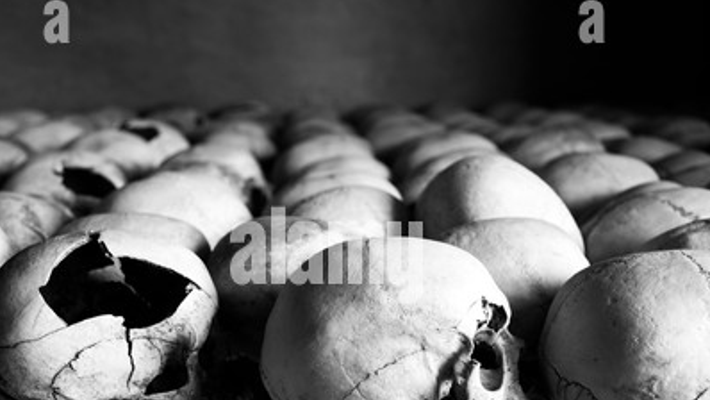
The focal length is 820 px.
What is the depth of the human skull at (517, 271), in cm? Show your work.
Opposite edges: (448, 231), (533, 344)
Physical size ≈ 10.1 cm
Size in the image = √((533 − 448)² + (344 − 231)²) = 141 px
Depth = focal length × physical size / size in the image = 820 × 10.1 / 141 = 58.7 cm
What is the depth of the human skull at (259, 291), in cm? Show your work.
Opposite edges: (325, 223), (231, 351)
Physical size ≈ 11.8 cm
Size in the image = √((325 − 231)² + (351 − 223)²) = 159 px
Depth = focal length × physical size / size in the image = 820 × 11.8 / 159 = 60.9 cm
